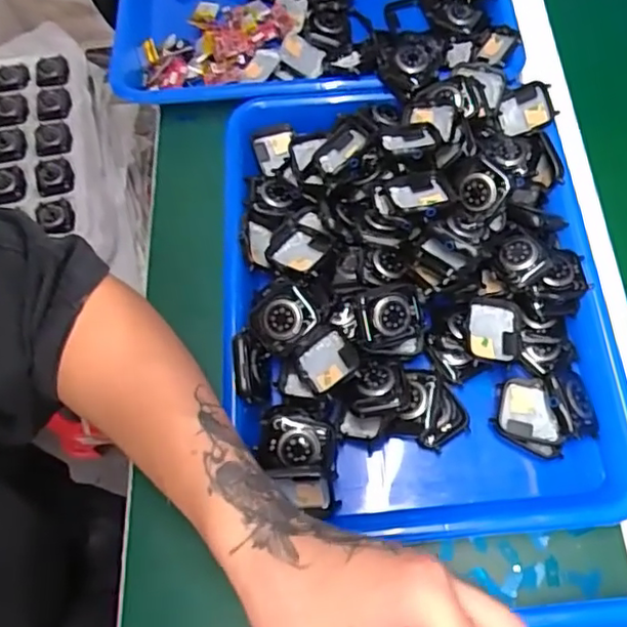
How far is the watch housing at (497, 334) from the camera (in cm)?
40.6
